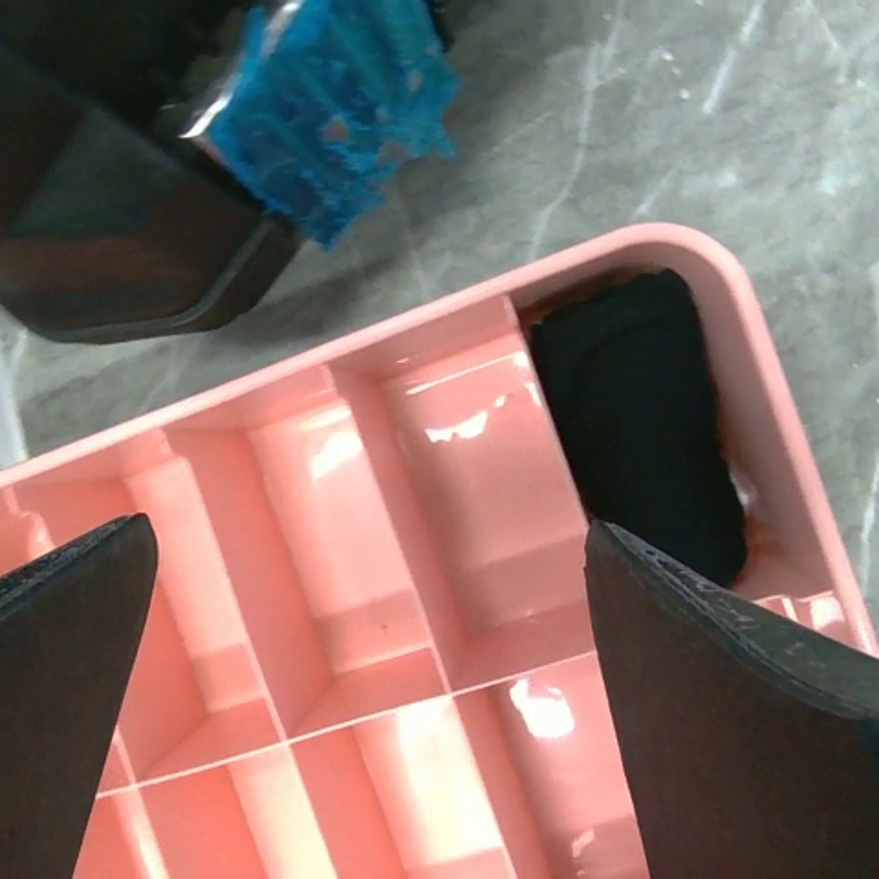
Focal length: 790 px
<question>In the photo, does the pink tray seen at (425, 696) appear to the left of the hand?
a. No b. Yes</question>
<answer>a</answer>
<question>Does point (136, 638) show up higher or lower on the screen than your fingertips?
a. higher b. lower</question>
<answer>b</answer>
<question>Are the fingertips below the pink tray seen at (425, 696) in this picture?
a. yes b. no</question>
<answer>b</answer>
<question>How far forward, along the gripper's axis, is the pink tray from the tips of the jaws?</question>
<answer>0.020 m</answer>
